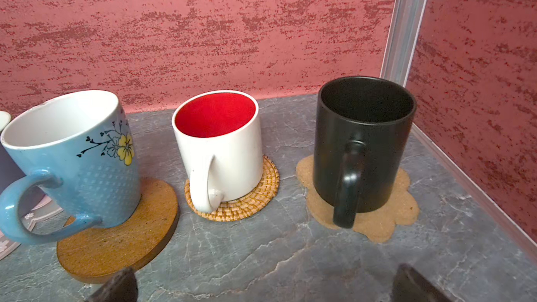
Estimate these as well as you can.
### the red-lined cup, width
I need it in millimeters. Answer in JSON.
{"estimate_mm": 76}

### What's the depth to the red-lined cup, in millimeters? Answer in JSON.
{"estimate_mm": 295}

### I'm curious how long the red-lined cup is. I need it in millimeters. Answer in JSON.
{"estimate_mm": 112}

